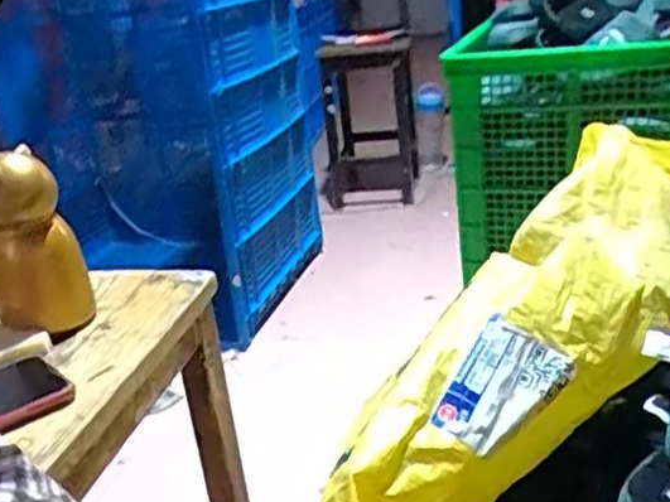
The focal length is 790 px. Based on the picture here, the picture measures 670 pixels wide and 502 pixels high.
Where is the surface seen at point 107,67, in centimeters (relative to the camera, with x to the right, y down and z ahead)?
(-60.8, -49.2, 209.6)

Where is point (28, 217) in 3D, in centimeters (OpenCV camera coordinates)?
(-25.7, -2.8, 65.3)

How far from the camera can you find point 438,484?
0.676 metres

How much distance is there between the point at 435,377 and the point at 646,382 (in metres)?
0.232

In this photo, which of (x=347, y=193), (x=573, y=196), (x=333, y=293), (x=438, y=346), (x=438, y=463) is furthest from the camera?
(x=347, y=193)

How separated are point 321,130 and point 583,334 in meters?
1.545

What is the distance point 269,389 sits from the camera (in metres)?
1.685

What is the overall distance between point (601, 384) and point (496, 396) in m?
0.124

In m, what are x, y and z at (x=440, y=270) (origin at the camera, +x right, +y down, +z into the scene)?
(0.244, 0.045, 1.824)

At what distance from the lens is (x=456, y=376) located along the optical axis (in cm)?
72.0

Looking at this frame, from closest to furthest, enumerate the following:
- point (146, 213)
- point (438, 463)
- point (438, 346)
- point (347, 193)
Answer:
point (438, 463) < point (438, 346) < point (146, 213) < point (347, 193)

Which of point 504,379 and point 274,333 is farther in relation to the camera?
point 274,333

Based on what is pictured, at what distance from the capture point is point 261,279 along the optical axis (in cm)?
180.5

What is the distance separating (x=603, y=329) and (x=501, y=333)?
108 millimetres

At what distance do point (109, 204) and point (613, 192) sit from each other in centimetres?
160.8

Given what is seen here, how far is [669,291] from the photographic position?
2.697 ft

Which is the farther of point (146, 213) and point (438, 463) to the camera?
point (146, 213)

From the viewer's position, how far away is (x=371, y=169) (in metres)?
2.366

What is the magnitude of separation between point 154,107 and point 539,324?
4.960 ft

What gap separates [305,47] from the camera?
2.295 metres

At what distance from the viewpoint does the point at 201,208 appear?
6.536 feet

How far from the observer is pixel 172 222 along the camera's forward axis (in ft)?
6.855
